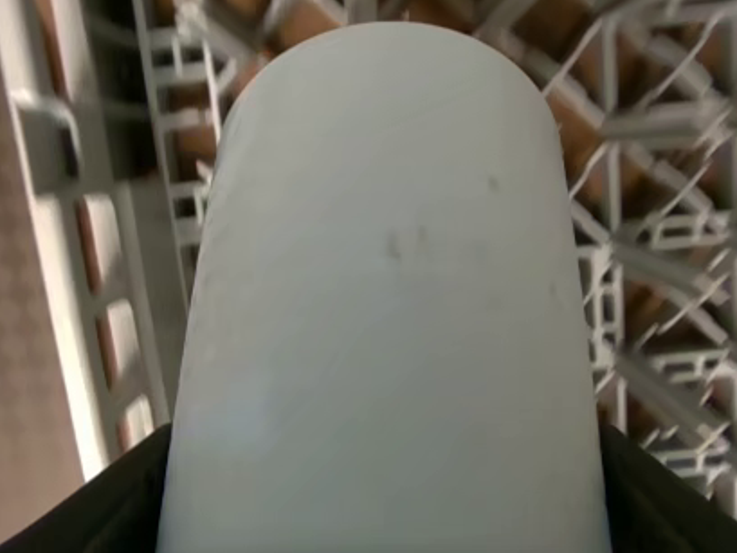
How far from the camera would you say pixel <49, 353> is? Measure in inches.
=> approximately 11.7 in
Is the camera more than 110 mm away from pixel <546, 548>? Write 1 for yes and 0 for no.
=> 0
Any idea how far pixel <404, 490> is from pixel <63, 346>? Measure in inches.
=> approximately 6.5 in
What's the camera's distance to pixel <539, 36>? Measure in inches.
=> approximately 9.8 in
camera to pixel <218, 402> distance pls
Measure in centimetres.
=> approximately 7.5 cm
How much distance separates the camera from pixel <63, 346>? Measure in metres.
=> approximately 0.192 m
